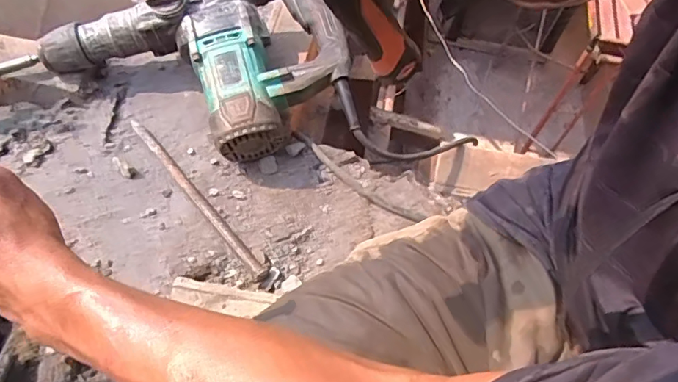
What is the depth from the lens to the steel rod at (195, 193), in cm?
59.6
